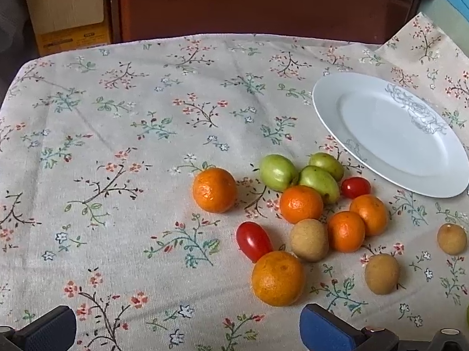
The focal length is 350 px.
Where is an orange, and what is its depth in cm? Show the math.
Location: (277, 280)
Edge pixels: (277, 251), (277, 306)
Span in pixels = 306 - 251 = 55 px
Actual span: about 3.4 cm
Distance from the camera = focal length * actual span / span in pixels = 350 * 3.4 / 55 = 21.6 cm
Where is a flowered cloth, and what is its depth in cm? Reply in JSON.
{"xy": [86, 217], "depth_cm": 25.1}
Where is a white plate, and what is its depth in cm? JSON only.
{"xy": [388, 127], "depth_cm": 33.4}
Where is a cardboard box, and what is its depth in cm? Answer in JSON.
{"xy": [71, 19], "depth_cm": 46.3}
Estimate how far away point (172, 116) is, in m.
0.323
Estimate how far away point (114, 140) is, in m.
0.301
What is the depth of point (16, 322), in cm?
19.6
